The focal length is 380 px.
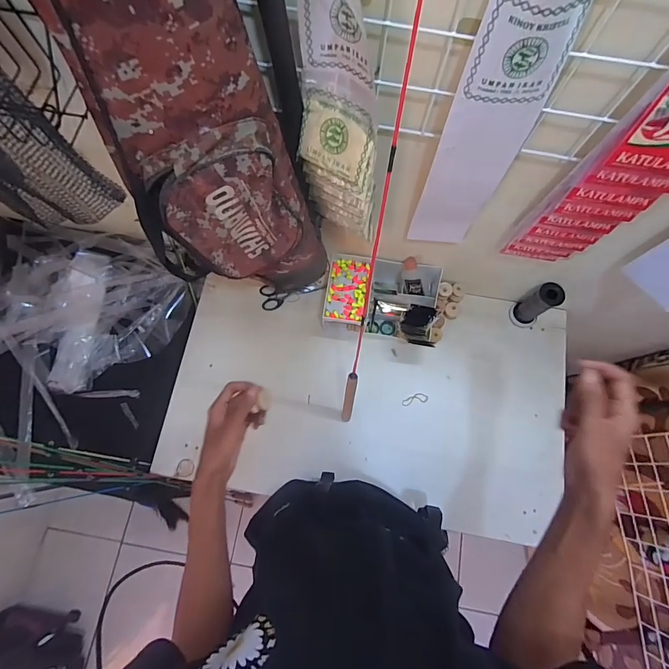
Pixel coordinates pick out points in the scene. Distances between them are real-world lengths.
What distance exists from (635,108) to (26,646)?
5.905 feet

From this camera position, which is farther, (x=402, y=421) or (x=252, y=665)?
(x=402, y=421)

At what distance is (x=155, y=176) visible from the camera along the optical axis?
39.5 centimetres

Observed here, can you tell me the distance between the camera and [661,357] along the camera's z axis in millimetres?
969

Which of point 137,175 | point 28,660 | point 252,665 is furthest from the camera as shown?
point 28,660

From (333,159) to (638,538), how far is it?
110.6 centimetres

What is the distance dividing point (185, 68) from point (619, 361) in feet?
4.127

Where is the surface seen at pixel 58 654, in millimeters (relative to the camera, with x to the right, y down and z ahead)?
(-850, 986, 1163)

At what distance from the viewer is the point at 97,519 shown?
1.521m

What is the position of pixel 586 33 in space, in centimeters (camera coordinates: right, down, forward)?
(22.2, -26.6, 33.3)

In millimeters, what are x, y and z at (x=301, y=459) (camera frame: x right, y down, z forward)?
(-66, 255, 771)

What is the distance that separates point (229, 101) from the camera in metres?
0.355

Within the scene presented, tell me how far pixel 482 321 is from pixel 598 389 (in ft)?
1.430

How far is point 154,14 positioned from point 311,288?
2.000ft

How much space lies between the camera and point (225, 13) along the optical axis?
30.1cm

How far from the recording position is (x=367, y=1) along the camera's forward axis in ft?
1.119

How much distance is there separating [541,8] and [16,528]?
173.4 centimetres

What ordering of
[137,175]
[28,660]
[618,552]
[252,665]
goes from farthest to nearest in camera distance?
[28,660], [618,552], [137,175], [252,665]

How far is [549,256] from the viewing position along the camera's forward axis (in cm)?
63.5

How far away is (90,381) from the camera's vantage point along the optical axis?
77.1 centimetres

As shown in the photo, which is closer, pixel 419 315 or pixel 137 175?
pixel 137 175

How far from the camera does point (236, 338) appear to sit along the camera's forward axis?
0.830 metres

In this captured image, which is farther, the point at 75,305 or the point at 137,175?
the point at 75,305
